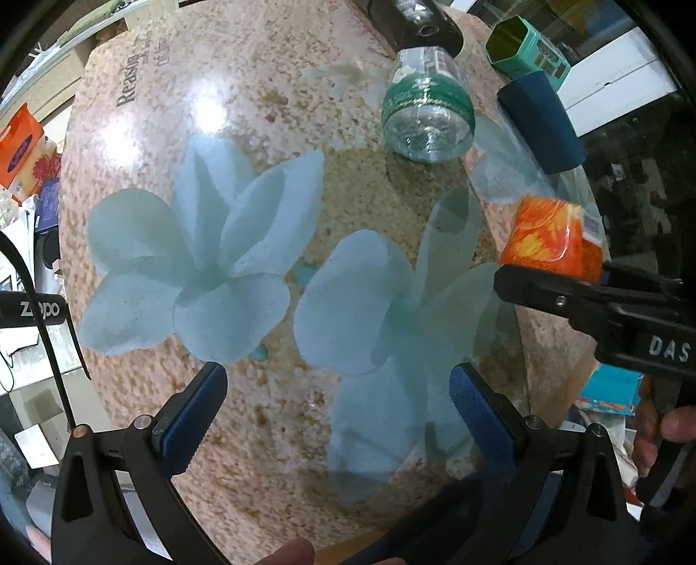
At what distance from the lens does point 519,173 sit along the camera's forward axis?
21.6 cm

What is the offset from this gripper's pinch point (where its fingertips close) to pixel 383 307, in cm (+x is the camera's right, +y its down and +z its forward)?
(2.7, -2.3, 3.8)

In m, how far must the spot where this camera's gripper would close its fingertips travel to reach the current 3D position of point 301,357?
0.04

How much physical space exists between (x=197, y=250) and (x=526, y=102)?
33.9 centimetres

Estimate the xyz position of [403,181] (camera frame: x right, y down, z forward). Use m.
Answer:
(0.043, -0.077, 0.178)

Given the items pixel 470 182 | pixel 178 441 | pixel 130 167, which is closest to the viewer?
pixel 178 441

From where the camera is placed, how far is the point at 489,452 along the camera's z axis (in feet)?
0.23

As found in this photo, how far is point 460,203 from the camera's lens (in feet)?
0.62

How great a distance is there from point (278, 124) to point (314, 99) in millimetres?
38

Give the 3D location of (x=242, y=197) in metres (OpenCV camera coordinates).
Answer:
(-0.062, -0.057, 0.150)

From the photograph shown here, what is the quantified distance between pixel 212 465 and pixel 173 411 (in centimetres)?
10.7

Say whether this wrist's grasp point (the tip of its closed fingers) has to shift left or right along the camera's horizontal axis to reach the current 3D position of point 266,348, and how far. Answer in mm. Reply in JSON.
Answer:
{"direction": "left", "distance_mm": 44}

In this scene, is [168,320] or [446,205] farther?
[446,205]

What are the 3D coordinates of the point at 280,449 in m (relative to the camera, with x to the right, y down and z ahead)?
(-0.040, 0.104, 0.147)

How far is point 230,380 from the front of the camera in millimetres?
143

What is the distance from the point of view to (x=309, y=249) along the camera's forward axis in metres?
0.16

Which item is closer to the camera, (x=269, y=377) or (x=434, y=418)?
(x=269, y=377)

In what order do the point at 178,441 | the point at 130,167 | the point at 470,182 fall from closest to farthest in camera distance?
the point at 178,441 < the point at 130,167 < the point at 470,182

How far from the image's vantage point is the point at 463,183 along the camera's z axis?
0.19m

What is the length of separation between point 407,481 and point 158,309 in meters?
0.22

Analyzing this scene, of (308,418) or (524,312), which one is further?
(524,312)

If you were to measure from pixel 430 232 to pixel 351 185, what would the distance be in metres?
0.07

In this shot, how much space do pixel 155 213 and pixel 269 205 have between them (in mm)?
78

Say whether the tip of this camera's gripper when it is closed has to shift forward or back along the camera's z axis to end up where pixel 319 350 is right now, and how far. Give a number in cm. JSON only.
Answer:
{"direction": "forward", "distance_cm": 2.7}

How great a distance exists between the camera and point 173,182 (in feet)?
0.46

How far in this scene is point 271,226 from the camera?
6.07 inches

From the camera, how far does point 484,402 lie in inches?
3.07
